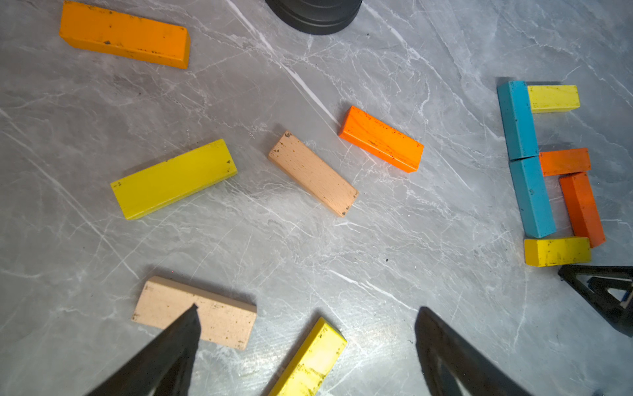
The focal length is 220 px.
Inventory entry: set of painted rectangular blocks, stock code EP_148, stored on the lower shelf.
Operator: Which is closer to the camera if you compare the cropped yellow bar at (309, 357) and the bright orange bar at (381, 139)? Answer in JSON.
Robot: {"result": "cropped yellow bar"}
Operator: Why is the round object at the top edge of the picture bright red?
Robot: The round object at the top edge is black, not bright red.
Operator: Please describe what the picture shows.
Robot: The picture shows coloured rectangular blocks on a grey marbled surface, some scattered and some arranged together at the right, with dark gripper fingers at the bottom edge.
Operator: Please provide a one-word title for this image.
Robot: Blocks
Operator: What's the distance from my viewpoint to point (379, 379) (mm)? Answer in JSON.
Robot: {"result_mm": 219}
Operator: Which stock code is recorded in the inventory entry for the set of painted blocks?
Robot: The recorded stock code is EP_148.
Operator: Estimate how far the darker tan bar at (314, 174) lies from the amber bar at (124, 33) in the physical scene. Report lengths in mm. Answer in JSON.
Robot: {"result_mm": 187}
